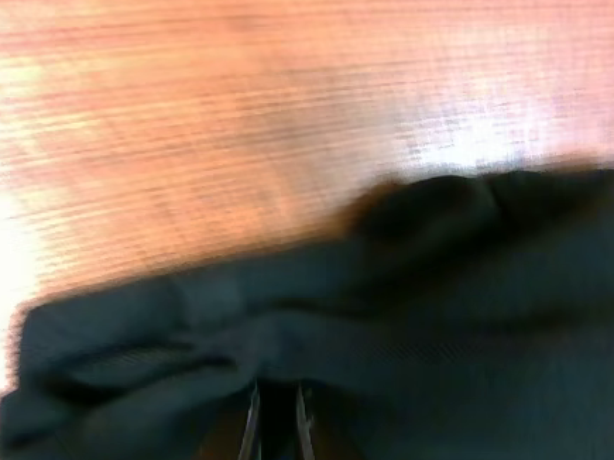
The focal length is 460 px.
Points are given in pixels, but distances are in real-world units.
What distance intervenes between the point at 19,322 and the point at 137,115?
0.180 ft

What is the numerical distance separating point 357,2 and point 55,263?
0.102 m

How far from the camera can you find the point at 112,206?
10.5cm

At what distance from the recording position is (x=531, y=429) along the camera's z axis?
0.125 m

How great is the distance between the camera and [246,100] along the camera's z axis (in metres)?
0.115

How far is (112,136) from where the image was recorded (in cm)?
10.5

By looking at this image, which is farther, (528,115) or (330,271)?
(528,115)

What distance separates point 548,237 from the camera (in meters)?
0.129

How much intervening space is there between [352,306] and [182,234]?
0.047 metres

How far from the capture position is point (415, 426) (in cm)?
11.8

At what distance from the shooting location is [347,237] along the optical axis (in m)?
0.122

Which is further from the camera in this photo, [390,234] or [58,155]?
[390,234]

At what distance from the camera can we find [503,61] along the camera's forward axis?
5.62 inches

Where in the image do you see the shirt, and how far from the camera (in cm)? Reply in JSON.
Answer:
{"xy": [465, 306], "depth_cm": 12.3}

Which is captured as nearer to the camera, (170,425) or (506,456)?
(170,425)

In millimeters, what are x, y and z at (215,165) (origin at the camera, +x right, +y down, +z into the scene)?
(-23, -16, 113)

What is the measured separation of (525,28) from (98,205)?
0.135 metres

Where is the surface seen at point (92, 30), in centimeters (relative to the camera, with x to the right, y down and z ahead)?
(-4.9, -4.6, 10.2)
